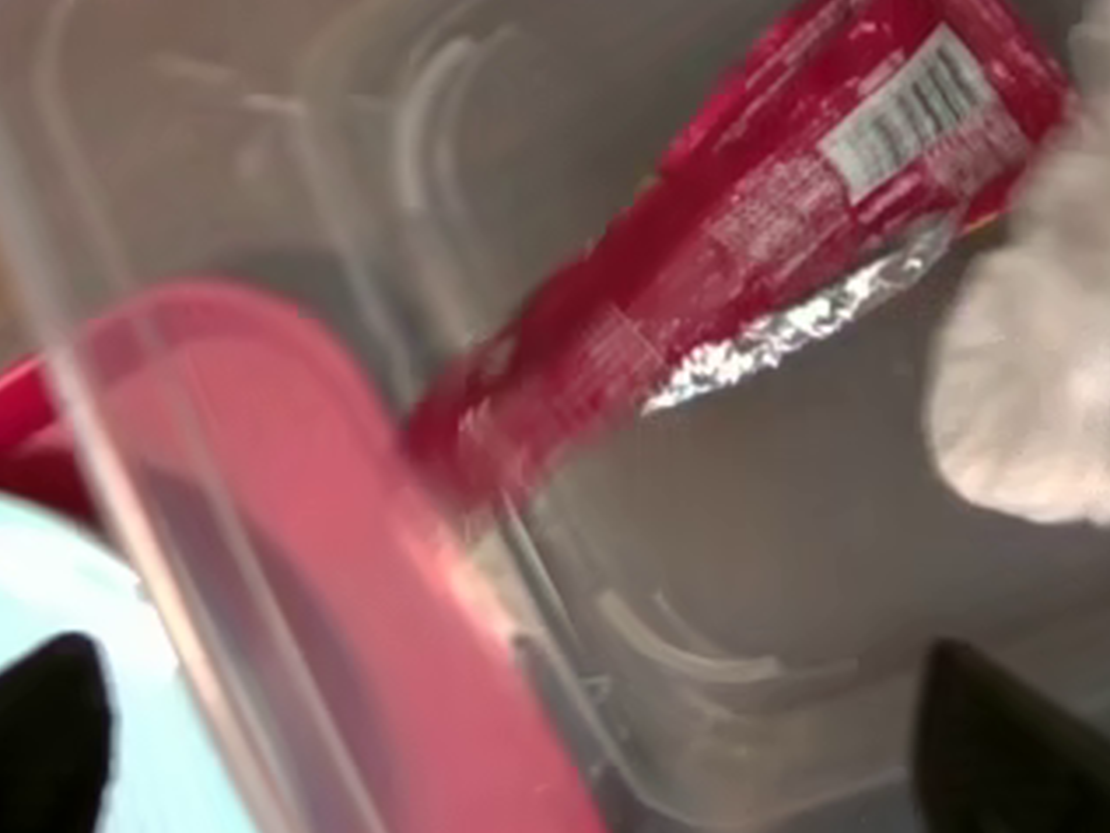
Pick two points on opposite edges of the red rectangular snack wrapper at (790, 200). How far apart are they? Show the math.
Physical size ≈ 12.9 cm
Endpoints: (453, 496), (1009, 10)
Size in the image = √((1009 − 453)² + (496 − 10)²) = 738 px
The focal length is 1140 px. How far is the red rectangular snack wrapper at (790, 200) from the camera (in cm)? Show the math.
Distance = focal length × physical size / size in the image = 1140 × 12.9 / 738 = 19.9 cm
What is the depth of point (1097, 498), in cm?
18.1
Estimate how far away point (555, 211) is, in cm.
23.7
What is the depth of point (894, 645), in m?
0.223
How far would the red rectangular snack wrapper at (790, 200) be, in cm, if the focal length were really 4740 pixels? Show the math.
Distance = focal length × physical size / size in the image = 4740 × 12.9 / 738 = 82.9 cm
